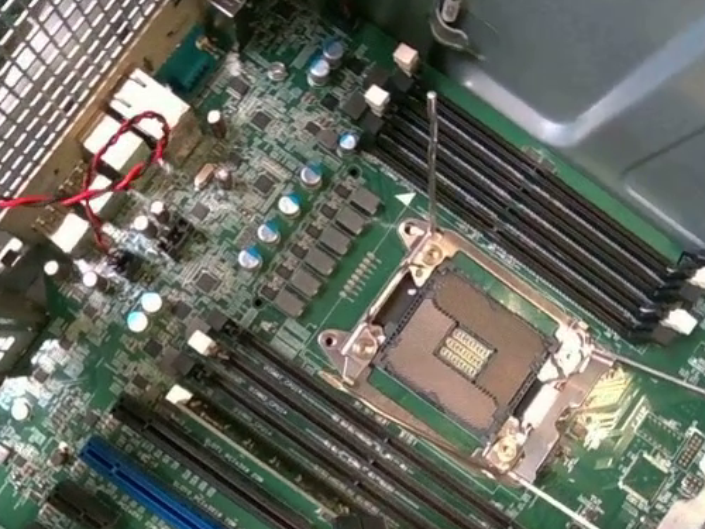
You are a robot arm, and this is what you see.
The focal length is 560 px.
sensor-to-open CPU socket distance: 22.7 centimeters
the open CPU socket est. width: 5.9 centimeters
